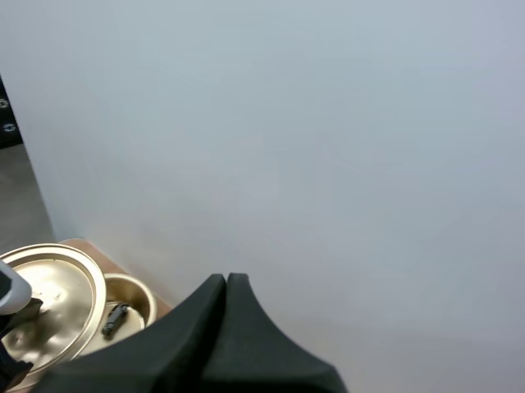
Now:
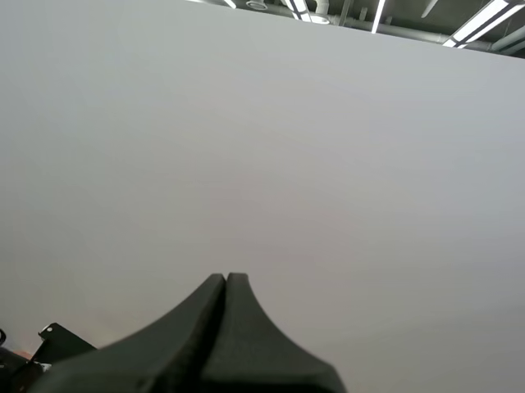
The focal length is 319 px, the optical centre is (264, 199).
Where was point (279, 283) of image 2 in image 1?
[387, 239]
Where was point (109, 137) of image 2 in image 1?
out of view
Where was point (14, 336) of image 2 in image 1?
[77, 228]
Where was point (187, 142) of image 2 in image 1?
out of view
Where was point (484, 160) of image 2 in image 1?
out of view
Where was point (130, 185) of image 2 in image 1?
[174, 59]
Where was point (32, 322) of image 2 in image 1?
[89, 219]
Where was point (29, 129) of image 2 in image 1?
out of view
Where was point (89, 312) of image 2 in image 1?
[137, 221]
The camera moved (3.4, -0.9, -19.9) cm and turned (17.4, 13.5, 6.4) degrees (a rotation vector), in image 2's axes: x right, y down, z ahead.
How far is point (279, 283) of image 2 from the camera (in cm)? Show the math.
Same point in image 1: (387, 239)
Lens distortion: small
With the camera's turn undone = (387, 239) rotated by (-17.4, -13.5, -6.4) degrees = (322, 328)
Parallax in y = 328 − 283 = 45 px
Pixels from centre = 328 − 199 = 129 px
Depth = (focal length × move down − pixels from centre × move ahead) ÷ parallax = (319 × (-0.9) − 129 × (-19.9)) ÷ 45 = (-287.1 − (-2567.1)) ÷ 45 = 2280 ÷ 45 = 50.7 cm
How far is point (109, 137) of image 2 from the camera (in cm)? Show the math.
Same point in image 1: out of view, so can't triangulate
Depth by eye ≈ 56.5 cm
